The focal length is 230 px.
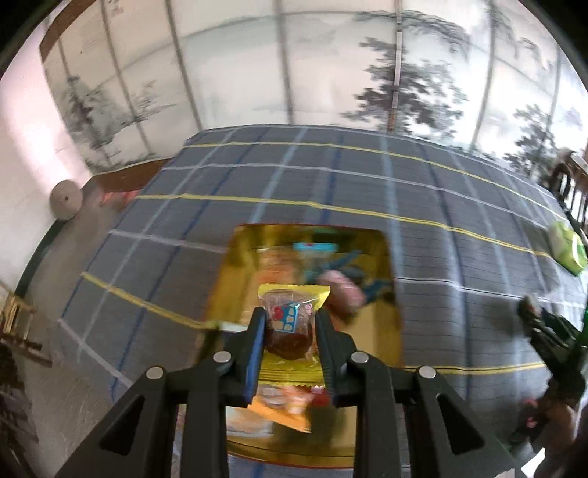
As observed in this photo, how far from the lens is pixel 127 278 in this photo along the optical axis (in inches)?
11.42

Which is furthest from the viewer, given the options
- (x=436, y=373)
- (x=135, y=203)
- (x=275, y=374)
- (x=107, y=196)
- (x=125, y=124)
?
(x=107, y=196)

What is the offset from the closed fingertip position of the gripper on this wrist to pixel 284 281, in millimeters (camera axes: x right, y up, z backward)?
(-6, 5, -110)

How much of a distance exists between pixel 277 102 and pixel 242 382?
1.143 metres

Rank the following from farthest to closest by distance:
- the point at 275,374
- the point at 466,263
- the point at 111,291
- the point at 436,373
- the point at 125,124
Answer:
1. the point at 125,124
2. the point at 111,291
3. the point at 466,263
4. the point at 275,374
5. the point at 436,373

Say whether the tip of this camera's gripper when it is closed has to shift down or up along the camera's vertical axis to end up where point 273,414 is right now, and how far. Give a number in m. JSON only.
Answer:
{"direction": "down", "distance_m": 0.086}

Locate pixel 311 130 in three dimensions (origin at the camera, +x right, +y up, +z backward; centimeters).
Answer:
(5.6, 32.5, -52.8)

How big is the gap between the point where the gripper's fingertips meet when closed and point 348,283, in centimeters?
10.8

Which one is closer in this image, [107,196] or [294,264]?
[294,264]

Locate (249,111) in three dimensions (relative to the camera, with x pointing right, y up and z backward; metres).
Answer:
(-0.204, 0.715, -0.955)

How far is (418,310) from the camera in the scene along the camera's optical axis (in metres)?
0.225

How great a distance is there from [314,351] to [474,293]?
0.266 meters

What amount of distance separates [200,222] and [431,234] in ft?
1.193

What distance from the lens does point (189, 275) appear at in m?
0.284

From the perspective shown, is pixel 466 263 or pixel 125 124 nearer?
pixel 466 263

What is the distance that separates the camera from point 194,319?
0.245 meters

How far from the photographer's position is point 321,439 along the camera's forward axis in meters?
0.156

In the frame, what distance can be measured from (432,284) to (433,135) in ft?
3.228

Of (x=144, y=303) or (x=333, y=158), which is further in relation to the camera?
(x=333, y=158)

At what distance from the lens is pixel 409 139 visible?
0.487m

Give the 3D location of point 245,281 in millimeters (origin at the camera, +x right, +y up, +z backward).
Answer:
(-55, -33, -270)

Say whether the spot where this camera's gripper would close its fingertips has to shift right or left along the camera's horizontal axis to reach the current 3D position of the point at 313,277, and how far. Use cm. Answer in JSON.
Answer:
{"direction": "right", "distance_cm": 2.6}

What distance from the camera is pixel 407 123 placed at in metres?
0.806

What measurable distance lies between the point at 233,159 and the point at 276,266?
0.327m

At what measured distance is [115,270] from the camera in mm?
303

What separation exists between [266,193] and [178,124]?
109.5cm

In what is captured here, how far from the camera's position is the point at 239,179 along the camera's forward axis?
0.407 m
